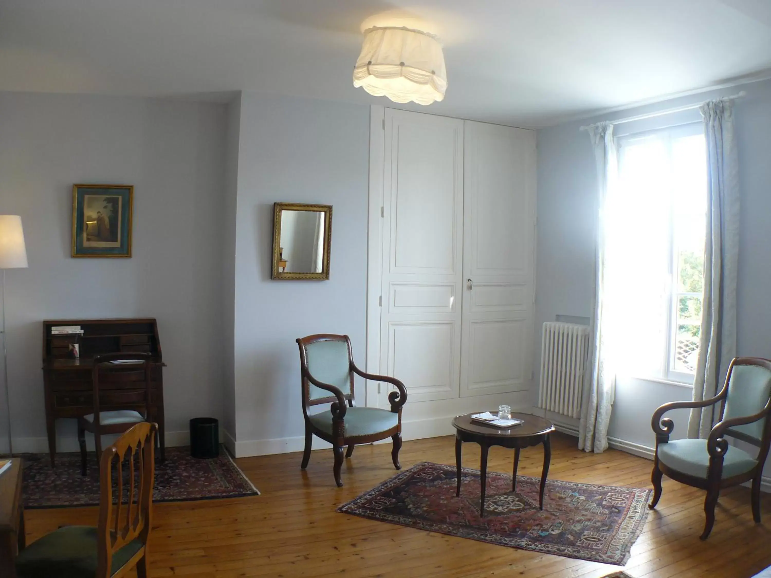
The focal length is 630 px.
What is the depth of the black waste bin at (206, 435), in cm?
477.7
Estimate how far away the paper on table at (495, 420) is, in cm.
388.9
